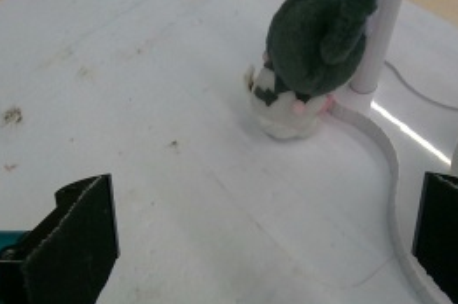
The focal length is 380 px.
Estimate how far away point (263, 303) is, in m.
0.23
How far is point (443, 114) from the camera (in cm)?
26.1
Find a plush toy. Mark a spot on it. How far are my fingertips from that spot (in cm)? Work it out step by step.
Where the fingertips would meet: pixel (254, 201), depth ≈ 11.2 cm
Plush toy: pixel (317, 37), depth ≈ 20.1 cm
Forward = object depth - fingertip depth = 20.1 - 11.2 = 8.9 cm
Right of the fingertips ≈ 4.0 cm
Down from the fingertips ≈ -8.2 cm
Distance = sqrt(forward^2 + right^2 + down^2) = sqrt(8.9^2 + 4.0^2 + (-8.2)^2) = 12.7 cm
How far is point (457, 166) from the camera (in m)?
0.19
